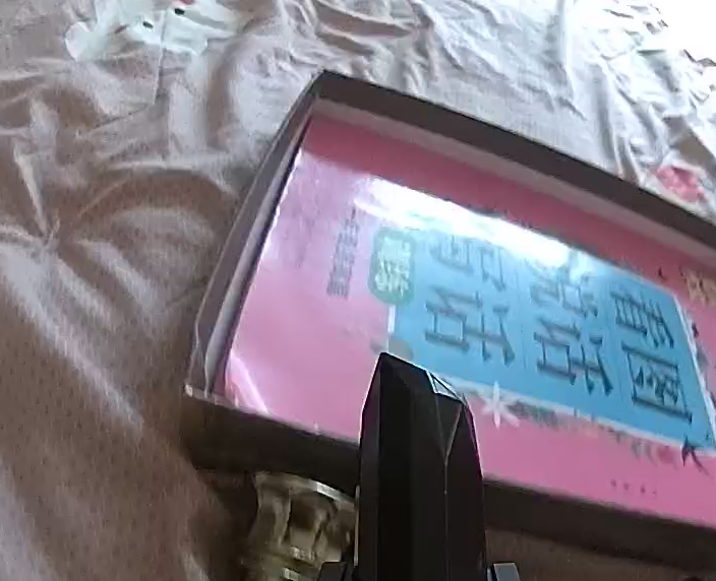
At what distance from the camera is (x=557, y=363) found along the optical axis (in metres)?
0.262

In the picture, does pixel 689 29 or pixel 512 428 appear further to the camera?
pixel 689 29

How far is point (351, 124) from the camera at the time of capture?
34.5cm

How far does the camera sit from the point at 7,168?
0.252 meters

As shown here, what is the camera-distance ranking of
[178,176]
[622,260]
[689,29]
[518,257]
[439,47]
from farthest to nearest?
[689,29]
[439,47]
[622,260]
[518,257]
[178,176]

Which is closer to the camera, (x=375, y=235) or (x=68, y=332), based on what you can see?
(x=68, y=332)

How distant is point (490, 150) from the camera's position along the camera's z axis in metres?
0.351

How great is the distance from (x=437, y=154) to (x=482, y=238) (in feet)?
0.224

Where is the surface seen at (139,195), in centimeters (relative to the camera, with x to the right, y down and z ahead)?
(-9.5, -4.4, 26.3)

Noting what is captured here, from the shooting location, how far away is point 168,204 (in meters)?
0.264

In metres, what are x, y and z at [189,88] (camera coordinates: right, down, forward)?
(-0.094, -0.115, 0.330)

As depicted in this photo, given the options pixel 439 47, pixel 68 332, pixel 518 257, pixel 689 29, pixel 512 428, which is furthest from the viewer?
pixel 689 29

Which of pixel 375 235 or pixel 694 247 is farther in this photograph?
pixel 694 247

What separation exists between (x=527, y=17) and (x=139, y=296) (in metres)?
0.525

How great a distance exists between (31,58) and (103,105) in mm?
70

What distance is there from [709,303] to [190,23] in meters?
0.382

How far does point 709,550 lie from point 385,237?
19.3 cm

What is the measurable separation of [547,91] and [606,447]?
334mm

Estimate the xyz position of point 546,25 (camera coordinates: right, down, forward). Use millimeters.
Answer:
(184, -283, 593)

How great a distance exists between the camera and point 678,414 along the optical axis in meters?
0.264

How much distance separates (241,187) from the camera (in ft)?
0.914

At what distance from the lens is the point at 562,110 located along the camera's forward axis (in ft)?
1.523

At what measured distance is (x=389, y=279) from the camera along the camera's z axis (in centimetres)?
26.9
